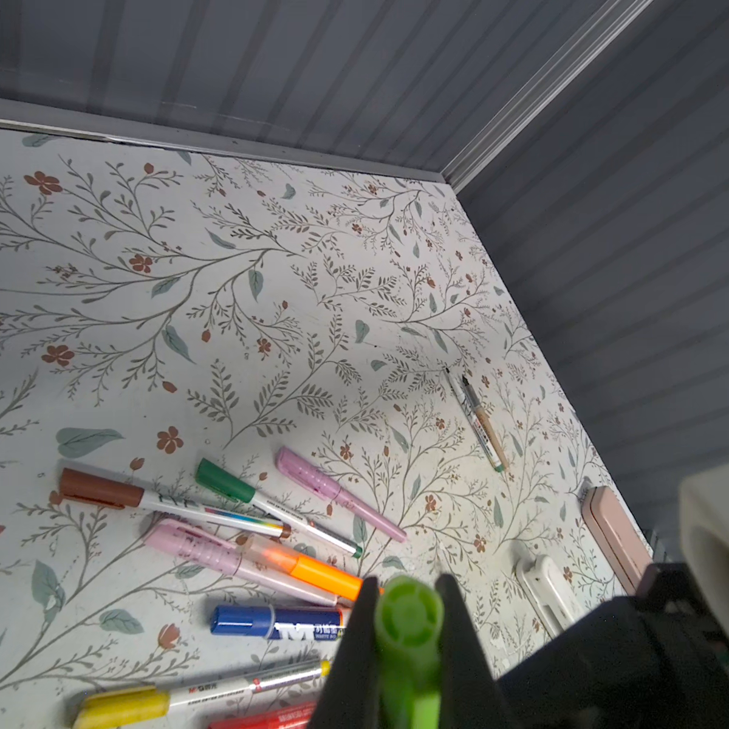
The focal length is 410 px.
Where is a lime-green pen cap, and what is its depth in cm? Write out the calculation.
Position in the image: (409, 621)
Edges: (378, 652), (440, 652)
Size in pixels = 440 − 378 = 62 px
Real size ≈ 1.1 cm
Distance from the camera = focal length × real size / size in pixels = 410 × 1.1 / 62 = 7.3 cm
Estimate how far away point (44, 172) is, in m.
0.29
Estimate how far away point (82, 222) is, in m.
0.30
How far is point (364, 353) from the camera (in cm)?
43.6
